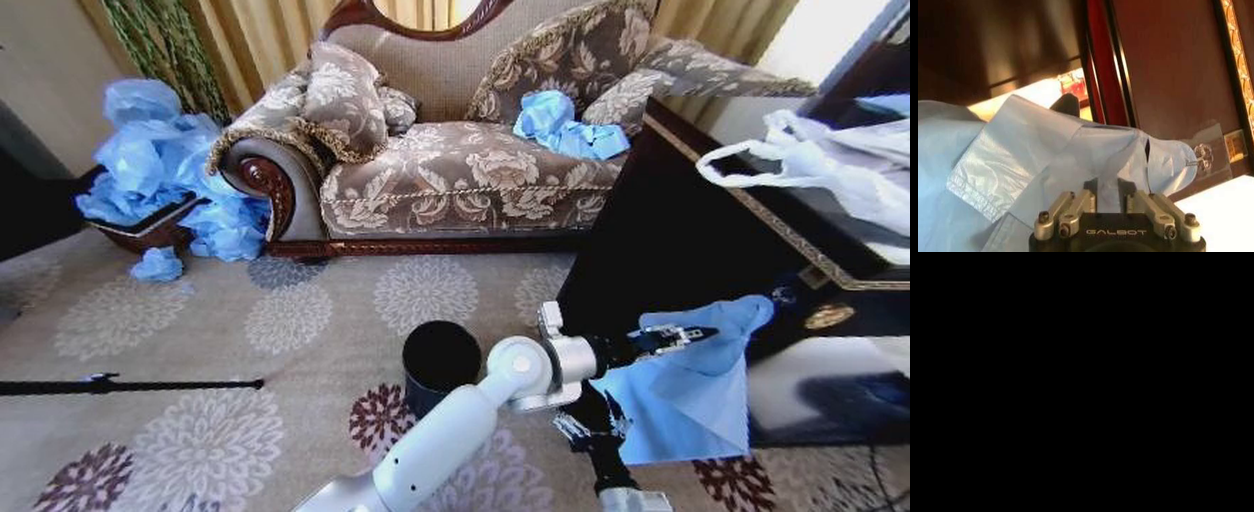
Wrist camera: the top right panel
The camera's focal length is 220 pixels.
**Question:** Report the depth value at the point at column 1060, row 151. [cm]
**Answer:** 23 centimeters.

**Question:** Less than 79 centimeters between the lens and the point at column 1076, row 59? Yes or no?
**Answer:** No.

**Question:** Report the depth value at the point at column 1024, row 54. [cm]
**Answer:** 104 centimeters.

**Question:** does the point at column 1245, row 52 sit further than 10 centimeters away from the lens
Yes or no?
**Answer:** Yes.

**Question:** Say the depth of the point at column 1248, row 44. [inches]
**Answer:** 10 inches.

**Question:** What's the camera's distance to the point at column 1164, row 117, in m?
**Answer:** 0.25 meters.

